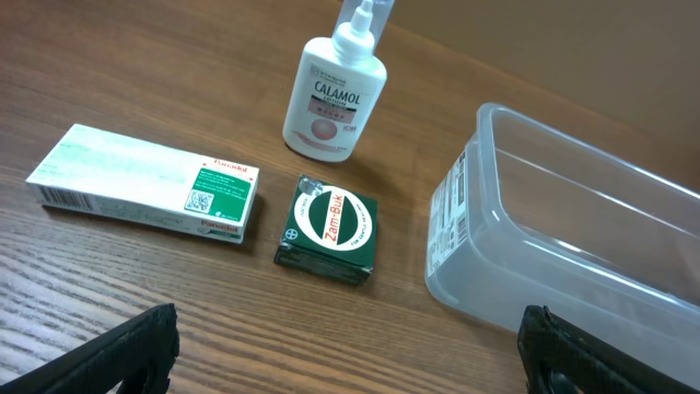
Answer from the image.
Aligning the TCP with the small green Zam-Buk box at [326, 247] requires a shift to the left.
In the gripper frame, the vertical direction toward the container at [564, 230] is down.
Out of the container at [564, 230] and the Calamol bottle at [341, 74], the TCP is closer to the Calamol bottle.
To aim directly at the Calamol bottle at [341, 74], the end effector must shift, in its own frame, up.
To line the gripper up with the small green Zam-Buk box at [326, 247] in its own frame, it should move 15 millimetres left and 56 millimetres down.
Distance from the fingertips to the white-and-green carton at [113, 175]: 185 millimetres.
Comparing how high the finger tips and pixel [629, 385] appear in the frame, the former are higher.
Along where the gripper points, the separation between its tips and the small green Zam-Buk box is 118 millimetres.
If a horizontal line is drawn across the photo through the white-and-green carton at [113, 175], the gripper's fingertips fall below it.
